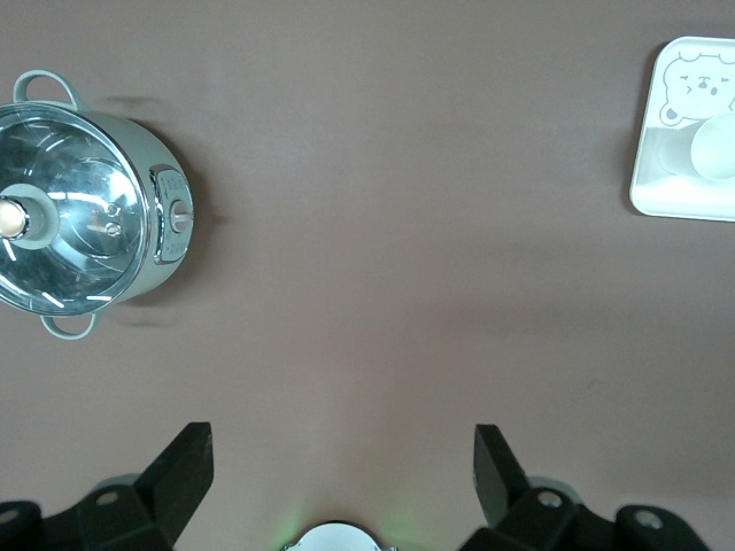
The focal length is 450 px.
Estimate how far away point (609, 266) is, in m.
0.62
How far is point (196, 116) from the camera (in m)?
0.60
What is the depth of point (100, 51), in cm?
58.9
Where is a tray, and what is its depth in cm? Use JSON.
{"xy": [677, 195], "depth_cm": 59.1}
